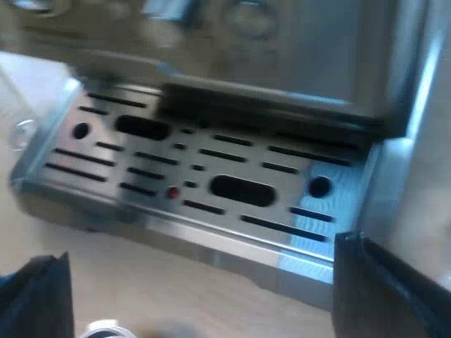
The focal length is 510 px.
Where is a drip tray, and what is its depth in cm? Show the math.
Pixel: (243, 202)
Edges: (168, 249), (209, 121)
Span in the image = sqrt((209 - 168)^2 + (249 - 121)^2) = 134 px
True span ≈ 11.5 cm
Distance from the camera = focal length * true span / span in the image = 510 * 11.5 / 134 = 43.8 cm
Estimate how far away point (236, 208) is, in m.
0.394
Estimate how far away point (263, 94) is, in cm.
22.0
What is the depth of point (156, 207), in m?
0.412
